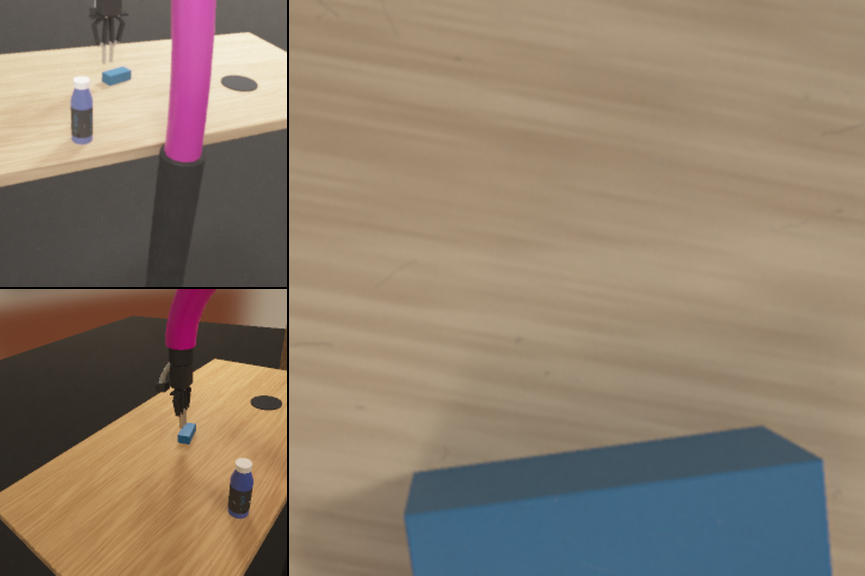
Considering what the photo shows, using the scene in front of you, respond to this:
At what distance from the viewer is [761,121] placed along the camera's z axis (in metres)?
0.16

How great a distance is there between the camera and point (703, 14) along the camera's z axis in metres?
0.16

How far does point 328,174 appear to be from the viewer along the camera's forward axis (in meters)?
0.15

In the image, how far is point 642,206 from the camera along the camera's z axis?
15.7cm

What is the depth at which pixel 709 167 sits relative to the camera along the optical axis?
0.519 ft

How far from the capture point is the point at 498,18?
0.15m
